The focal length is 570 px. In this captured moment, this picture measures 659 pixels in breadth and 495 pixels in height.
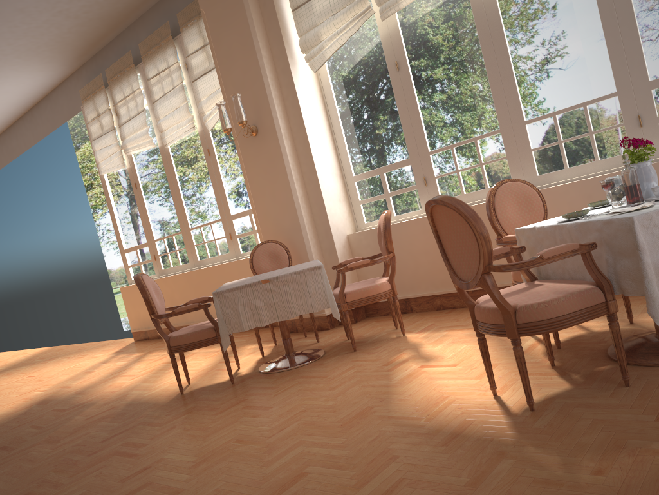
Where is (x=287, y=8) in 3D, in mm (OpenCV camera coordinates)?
(-378, -2232, 5192)

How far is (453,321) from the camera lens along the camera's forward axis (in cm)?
428

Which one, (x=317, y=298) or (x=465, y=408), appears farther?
(x=317, y=298)

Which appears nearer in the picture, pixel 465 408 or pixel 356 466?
pixel 356 466

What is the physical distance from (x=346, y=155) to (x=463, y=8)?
63.5 inches

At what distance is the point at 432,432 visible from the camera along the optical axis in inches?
91.9

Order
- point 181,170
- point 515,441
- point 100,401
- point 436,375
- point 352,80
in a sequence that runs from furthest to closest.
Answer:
point 181,170 → point 352,80 → point 100,401 → point 436,375 → point 515,441

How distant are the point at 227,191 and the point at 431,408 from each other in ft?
14.7

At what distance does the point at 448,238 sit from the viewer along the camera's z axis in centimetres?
246

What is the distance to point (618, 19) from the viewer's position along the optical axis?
12.1ft

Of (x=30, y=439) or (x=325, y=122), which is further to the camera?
(x=325, y=122)

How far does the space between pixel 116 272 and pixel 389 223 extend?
37.5ft

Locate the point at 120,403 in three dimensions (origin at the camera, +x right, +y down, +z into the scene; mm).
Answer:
(-1606, 1138, 4375)

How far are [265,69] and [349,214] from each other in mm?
1513

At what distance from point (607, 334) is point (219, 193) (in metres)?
4.65

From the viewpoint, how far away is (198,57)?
6.31 m

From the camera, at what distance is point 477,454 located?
80.2 inches

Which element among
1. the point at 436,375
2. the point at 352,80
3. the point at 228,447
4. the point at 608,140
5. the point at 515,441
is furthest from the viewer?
the point at 352,80

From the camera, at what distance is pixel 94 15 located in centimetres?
672

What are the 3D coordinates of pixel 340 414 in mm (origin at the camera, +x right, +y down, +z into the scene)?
(53, 794, 2842)

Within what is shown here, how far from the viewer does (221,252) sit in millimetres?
6819

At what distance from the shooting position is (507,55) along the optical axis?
4196mm

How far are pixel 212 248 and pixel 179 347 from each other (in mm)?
2994
